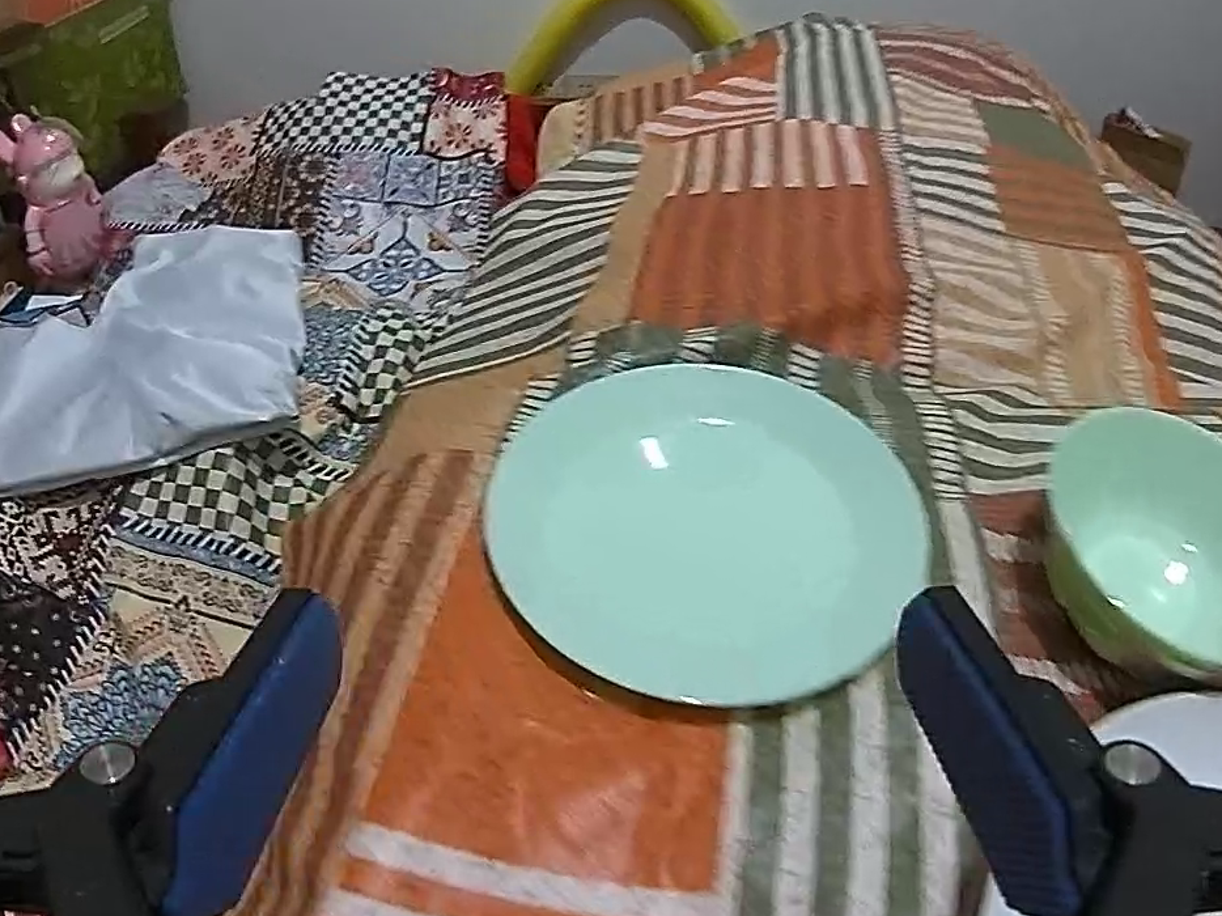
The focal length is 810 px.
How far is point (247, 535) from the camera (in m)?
0.539
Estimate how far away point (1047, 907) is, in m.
0.059
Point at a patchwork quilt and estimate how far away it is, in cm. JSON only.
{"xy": [321, 276], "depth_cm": 78.0}
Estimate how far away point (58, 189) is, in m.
0.736
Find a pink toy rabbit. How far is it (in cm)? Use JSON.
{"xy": [62, 200], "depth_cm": 74.9}
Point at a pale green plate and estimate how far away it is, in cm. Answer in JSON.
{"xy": [707, 534], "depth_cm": 33.3}
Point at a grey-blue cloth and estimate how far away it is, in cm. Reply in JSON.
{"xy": [124, 364], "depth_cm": 60.1}
